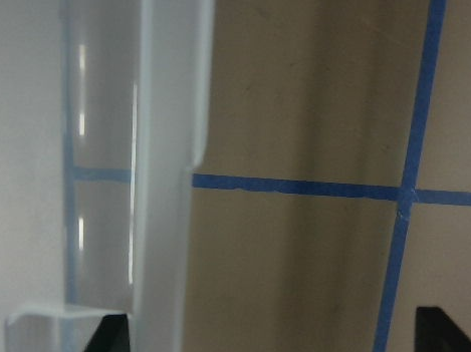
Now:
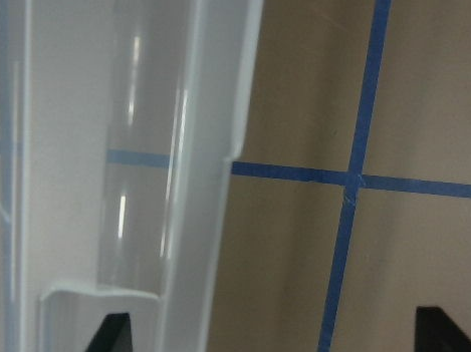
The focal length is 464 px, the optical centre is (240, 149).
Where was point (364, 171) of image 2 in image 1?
[417, 186]
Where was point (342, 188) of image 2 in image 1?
[395, 203]
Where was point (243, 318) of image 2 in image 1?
[293, 337]
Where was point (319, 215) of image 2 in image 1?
[371, 231]
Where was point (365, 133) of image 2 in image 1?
[418, 147]
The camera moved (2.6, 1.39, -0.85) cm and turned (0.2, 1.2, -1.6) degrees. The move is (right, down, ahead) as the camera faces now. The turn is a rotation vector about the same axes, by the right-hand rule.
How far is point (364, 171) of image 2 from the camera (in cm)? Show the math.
In image 1: (417, 186)
Lens distortion: small
Corrected for the turn = (417, 186) rotated by (-0.2, -1.2, 1.6) degrees = (405, 192)
Disparity in x = 405 - 364 = 41 px
Pixels from centre = 405 - 240 = 165 px
Depth = (focal length * move right - pixels from centre * move ahead) / disparity = (464 * 2.6 - 165 * (-0.85)) / 41 = (1206.4 - (-140.25)) / 41 = 1346.65 / 41 = 32.8 cm
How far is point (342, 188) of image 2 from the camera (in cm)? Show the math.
In image 1: (395, 203)
Lens distortion: small
Corrected for the turn = (395, 203) rotated by (-0.2, -1.2, 1.6) degrees = (383, 208)
Disparity in x = 383 - 342 = 41 px
Pixels from centre = 383 - 240 = 143 px
Depth = (focal length * move right - pixels from centre * move ahead) / disparity = (464 * 2.6 - 143 * (-0.85)) / 41 = (1206.4 - (-121.55)) / 41 = 1327.95 / 41 = 32.4 cm
